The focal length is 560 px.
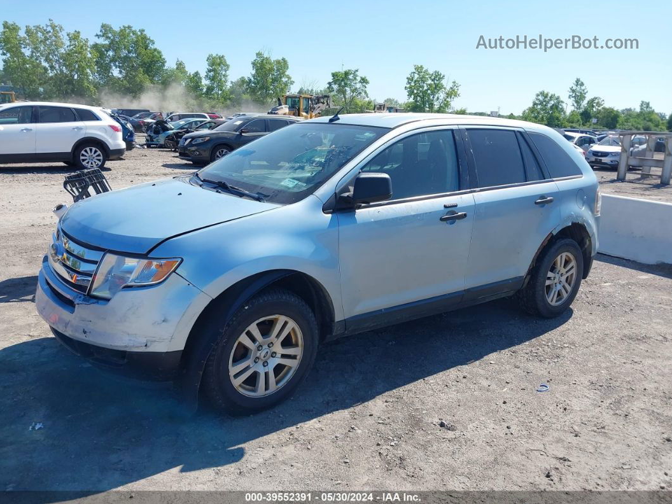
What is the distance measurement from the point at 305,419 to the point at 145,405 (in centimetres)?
104

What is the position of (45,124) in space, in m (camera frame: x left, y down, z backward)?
(7.27, -3.19, -14.14)

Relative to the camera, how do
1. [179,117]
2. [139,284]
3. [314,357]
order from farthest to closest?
[179,117], [314,357], [139,284]

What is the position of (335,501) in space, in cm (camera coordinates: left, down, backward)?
(0, 128, -289)

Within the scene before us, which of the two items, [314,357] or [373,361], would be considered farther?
[373,361]

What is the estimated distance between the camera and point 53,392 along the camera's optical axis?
3718 mm

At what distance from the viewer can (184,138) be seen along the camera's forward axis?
18.3 m

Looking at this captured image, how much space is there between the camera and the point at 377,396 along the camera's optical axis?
157 inches

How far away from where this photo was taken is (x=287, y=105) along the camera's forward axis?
1278 inches

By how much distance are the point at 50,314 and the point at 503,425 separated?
2.97 meters

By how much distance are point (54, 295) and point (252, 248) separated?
4.34 feet

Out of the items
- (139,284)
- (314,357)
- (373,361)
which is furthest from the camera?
(373,361)

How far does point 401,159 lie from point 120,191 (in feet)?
7.06

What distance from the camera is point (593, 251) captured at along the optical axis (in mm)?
5708

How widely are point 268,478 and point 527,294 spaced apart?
331 centimetres

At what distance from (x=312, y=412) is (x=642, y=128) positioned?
78375 mm

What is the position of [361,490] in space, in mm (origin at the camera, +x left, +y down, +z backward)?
(-133, 1260, -2979)

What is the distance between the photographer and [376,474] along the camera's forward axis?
3120 millimetres

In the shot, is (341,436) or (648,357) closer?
(341,436)

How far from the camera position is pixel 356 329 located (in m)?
4.05

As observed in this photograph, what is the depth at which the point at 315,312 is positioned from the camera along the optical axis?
3.91 meters

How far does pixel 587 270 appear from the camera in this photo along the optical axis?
5.79 m
